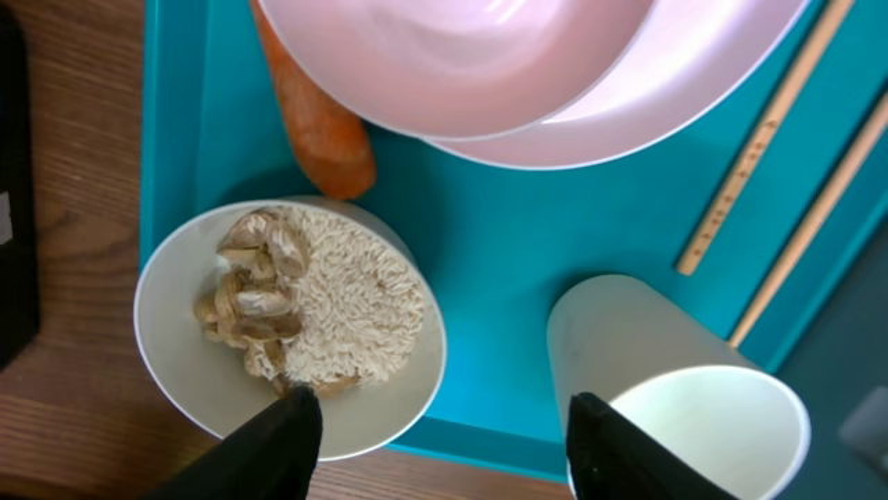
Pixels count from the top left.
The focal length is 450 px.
<question>You're looking through the wrist camera. How would you move to aim straight at the carrot (cm)?</question>
<answer>left: 4.2; up: 4.1</answer>
<question>How far is the large teal plastic tray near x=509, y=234 displaced sideways from the gripper fingers (cm)?</question>
<answer>right: 3.0</answer>
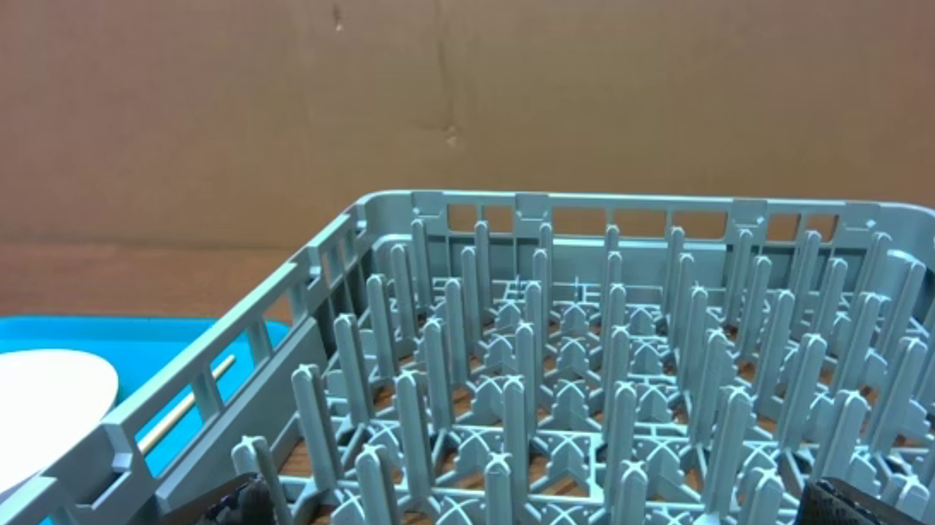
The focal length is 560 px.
<question>How far is the dish rack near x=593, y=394 displaced sideways from the gripper fingers (cm)?</question>
<answer>right: 3.7</answer>
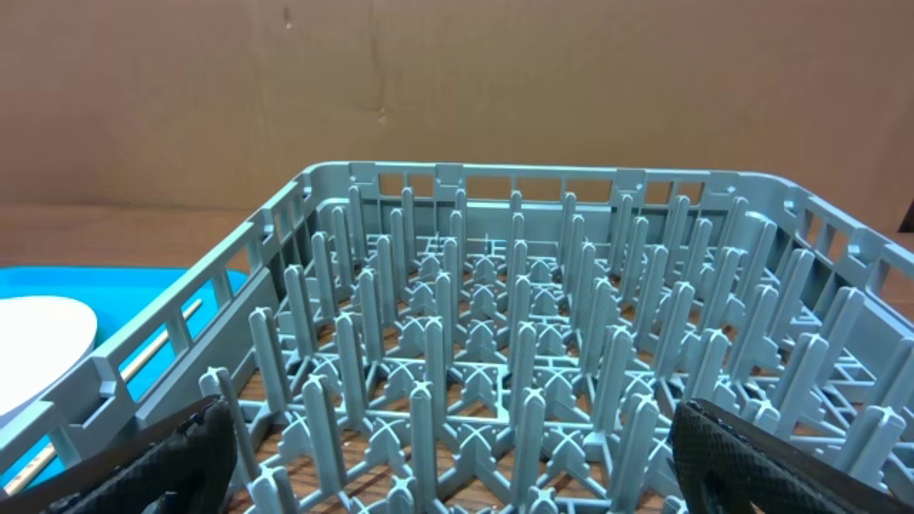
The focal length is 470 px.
<question>How far is the dish rack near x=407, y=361 displaced sideways from the gripper fingers (cm)?</question>
<answer>left: 3.5</answer>
